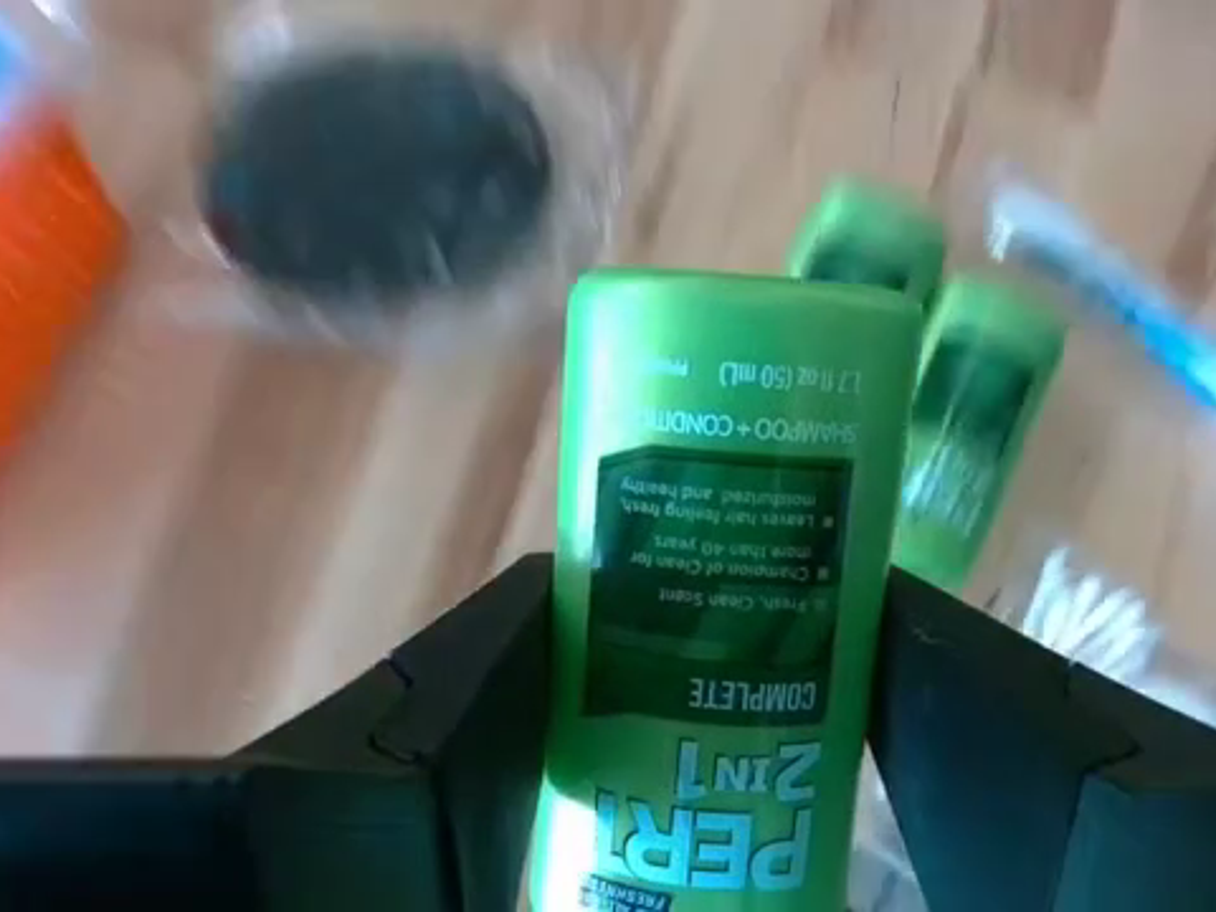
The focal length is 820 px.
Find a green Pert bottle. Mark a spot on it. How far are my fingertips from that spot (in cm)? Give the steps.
Where the fingertips would meet: pixel (699, 605), depth ≈ 11.0 cm
Green Pert bottle: pixel (725, 510), depth ≈ 8.7 cm
Ahead = object depth − fingertip depth = 8.7 − 11.0 = -2.3 cm
Right of the fingertips ≈ 0.1 cm
Down from the fingertips ≈ -1.4 cm
Total distance = √(ahead² + right² + down²) = √((-2.3)² + 0.1² + (-1.4)²) = 2.7 cm
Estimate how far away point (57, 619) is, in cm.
21.4
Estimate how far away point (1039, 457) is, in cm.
23.3
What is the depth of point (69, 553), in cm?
21.8
